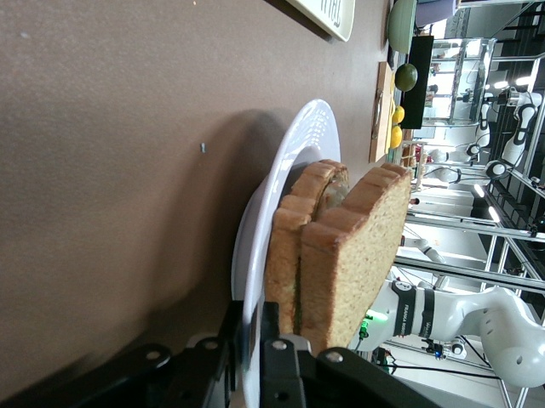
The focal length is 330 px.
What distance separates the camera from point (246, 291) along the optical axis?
137 millimetres

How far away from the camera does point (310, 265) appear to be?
156 millimetres

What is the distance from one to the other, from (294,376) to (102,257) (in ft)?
0.24

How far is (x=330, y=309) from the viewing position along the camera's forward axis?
16.1cm

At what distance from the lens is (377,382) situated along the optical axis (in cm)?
9.9

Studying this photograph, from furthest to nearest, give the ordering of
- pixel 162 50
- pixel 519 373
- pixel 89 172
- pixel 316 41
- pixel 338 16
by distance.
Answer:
pixel 519 373 → pixel 338 16 → pixel 316 41 → pixel 162 50 → pixel 89 172

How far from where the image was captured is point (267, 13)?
7.93 inches

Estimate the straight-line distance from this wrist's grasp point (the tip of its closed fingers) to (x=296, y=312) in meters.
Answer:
0.03

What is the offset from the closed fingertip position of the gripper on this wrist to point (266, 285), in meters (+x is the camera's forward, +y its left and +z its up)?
(0.007, -0.006, 0.022)

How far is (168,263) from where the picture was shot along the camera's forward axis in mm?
143

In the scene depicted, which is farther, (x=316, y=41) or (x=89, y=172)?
(x=316, y=41)

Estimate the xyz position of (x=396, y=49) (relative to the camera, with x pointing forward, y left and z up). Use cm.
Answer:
(82.8, -30.6, 40.0)

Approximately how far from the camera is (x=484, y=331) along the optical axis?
0.70 metres

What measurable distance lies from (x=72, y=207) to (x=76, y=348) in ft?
0.15

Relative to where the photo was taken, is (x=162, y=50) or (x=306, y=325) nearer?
(x=162, y=50)

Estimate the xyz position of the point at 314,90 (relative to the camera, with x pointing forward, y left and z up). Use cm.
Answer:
(31.3, -3.7, 11.2)

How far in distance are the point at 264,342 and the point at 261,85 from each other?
0.15 meters

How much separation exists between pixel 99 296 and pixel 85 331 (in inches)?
0.46

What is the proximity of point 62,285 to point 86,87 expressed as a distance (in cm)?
5.9

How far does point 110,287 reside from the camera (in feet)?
0.38

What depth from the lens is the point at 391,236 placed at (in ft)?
0.78

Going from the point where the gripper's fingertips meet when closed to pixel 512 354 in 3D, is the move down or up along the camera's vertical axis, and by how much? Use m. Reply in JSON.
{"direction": "down", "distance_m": 0.219}

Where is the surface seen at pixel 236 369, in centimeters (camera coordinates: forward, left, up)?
(14.1, 1.7, -7.0)

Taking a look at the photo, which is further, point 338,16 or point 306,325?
point 338,16

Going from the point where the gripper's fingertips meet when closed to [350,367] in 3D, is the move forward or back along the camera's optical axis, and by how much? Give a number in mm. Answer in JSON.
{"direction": "back", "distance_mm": 59}

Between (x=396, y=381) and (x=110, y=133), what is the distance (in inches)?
4.71

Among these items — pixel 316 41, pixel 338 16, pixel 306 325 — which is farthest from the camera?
pixel 338 16
